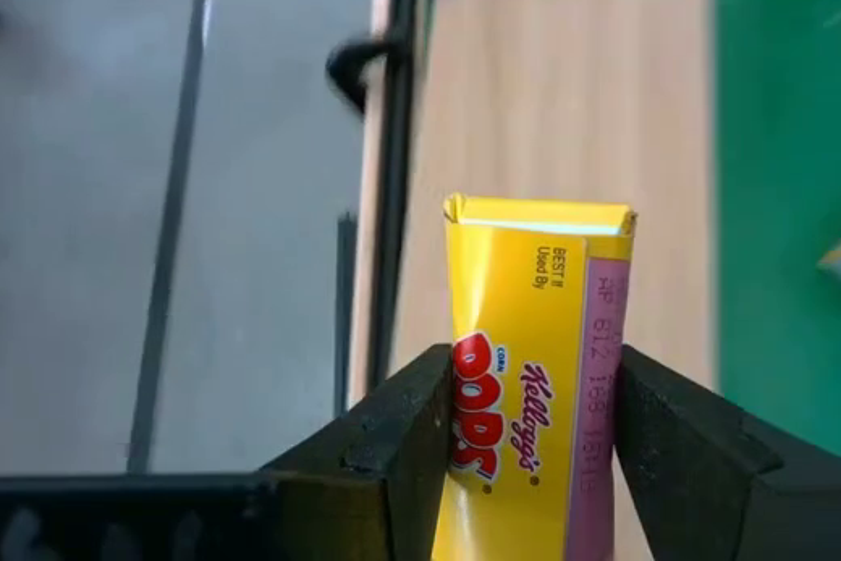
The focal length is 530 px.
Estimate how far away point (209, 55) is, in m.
1.647
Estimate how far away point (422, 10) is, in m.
0.417
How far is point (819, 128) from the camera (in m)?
0.346
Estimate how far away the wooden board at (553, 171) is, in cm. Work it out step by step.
Real span ~ 19.6 cm
Opposite edges: (414, 163), (712, 182)
Apparent span = sqrt((712 - 414)**2 + (182 - 163)**2) = 299 px
Depth = focal length * real span / apparent span = 530 * 19.6 / 299 = 34.7 cm
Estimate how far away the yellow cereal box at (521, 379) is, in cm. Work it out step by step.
Real span ~ 2.8 cm
Opposite edges: (454, 377), (614, 382)
Apparent span = sqrt((614 - 454)**2 + (382 - 377)**2) = 160 px
Depth = focal length * real span / apparent span = 530 * 2.8 / 160 = 9.3 cm
